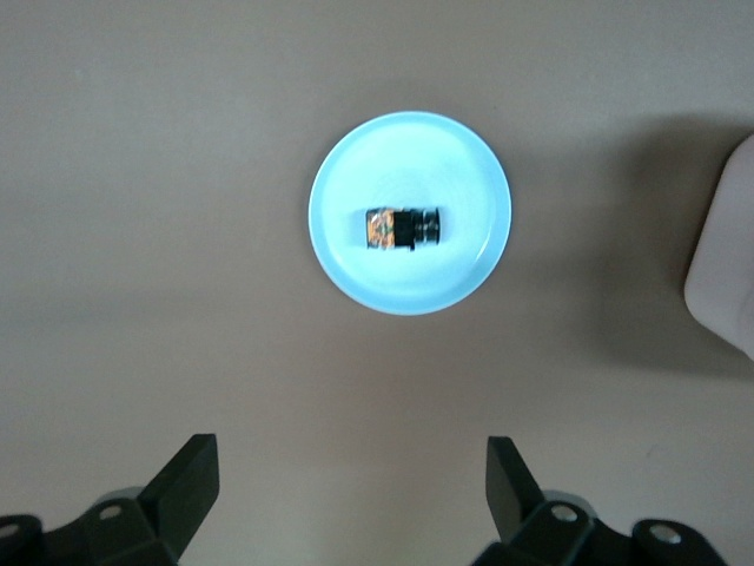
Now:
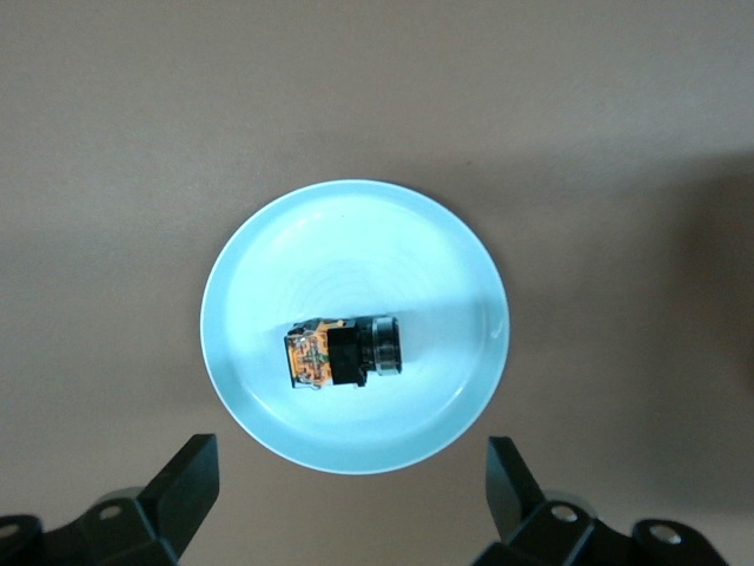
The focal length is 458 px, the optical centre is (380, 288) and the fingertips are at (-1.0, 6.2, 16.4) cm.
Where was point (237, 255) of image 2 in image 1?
[335, 159]
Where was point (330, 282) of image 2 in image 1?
[395, 182]
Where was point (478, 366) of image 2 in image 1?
[487, 247]
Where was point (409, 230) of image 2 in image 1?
[451, 150]
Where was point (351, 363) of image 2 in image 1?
[408, 233]
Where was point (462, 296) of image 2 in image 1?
[481, 198]
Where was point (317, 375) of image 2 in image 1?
[384, 241]
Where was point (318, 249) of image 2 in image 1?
[389, 159]
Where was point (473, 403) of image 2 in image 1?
[481, 273]
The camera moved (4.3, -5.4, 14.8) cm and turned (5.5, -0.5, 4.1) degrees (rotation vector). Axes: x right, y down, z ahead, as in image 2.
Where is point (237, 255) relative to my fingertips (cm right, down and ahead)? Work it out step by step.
In image 1: (335, 159)
Lens distortion: small
Corrected for the turn = (335, 159) rotated by (-5.5, 0.5, -4.1) degrees = (333, 209)
Disparity in x = 333 - 237 = 96 px
Pixels from centre = 333 - 380 = -47 px
Depth = (focal length · move right - pixels from centre · move ahead) / disparity = (458 · 4.3 - (-47) · 14.8) / 96 = (1969.4 - (-695.6)) / 96 = 2665 / 96 = 27.8 cm
Right of the camera = (x - centre x) · depth / focal length = (237 - 380) · 27.8 / 458 = -8.7 cm
Down from the camera = (y - centre y) · depth / focal length = (255 - 288) · 27.8 / 458 = -2.0 cm
From the fingertips = (right, down, depth) - fingertips = (-8.7, -2.0, 27.8) - (-1.0, 6.2, 16.4) = (-7.7, -8.2, 11.4) cm
If I closed now, would that point be between the fingertips? no
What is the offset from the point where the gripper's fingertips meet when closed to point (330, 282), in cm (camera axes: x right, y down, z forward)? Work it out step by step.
In image 1: (395, 182)
Lens distortion: small
Corrected for the turn = (395, 182) rotated by (-5.5, 0.5, -4.1) degrees = (393, 226)
Disparity in x = 393 - 330 = 63 px
Pixels from centre = 393 - 380 = 13 px
Depth = (focal length · move right - pixels from centre · move ahead) / disparity = (458 · 4.3 - 13 · 14.8) / 63 = (1969.4 - 192.4) / 63 = 1777 / 63 = 28.2 cm
Right of the camera = (x - centre x) · depth / focal length = (330 - 380) · 28.2 / 458 = -3.1 cm
Down from the camera = (y - centre y) · depth / focal length = (282 - 288) · 28.2 / 458 = -0.4 cm
From the fingertips = (right, down, depth) - fingertips = (-3.1, -0.4, 28.2) - (-1.0, 6.2, 16.4) = (-2.1, -6.6, 11.8) cm
If I closed now, would that point be between the fingertips? no
